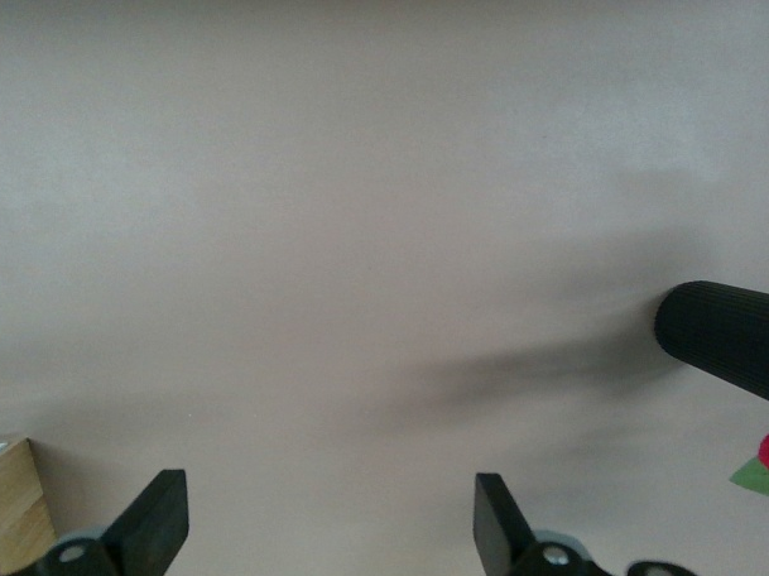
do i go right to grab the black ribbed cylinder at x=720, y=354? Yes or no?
yes
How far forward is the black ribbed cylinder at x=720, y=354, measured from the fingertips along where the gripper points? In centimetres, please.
around 28.4 centimetres
